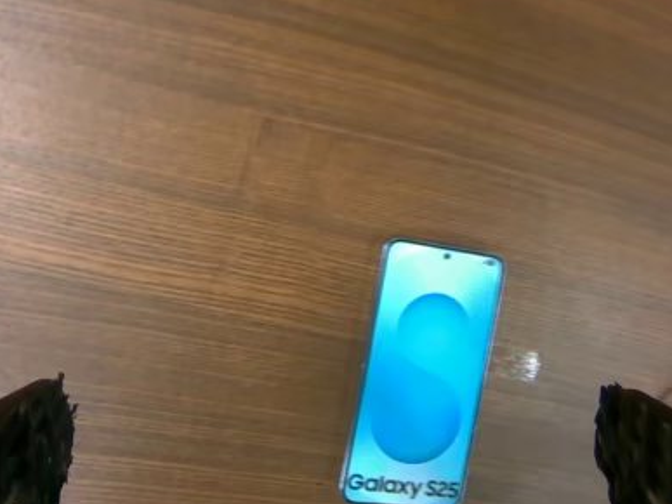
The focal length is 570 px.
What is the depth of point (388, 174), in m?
0.309
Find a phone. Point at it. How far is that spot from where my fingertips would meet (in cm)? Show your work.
Where the fingertips would meet: pixel (339, 414), depth ≈ 9.5 cm
Phone: pixel (438, 294), depth ≈ 30.8 cm
Forward = object depth − fingertip depth = 30.8 − 9.5 = 21.3 cm
Right of the fingertips ≈ 5.2 cm
Down from the fingertips ≈ 0.9 cm
Distance = √(forward² + right² + down²) = √(21.3² + 5.2² + 0.9²) = 21.9 cm
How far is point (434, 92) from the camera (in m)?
0.313
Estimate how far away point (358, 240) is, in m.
0.306
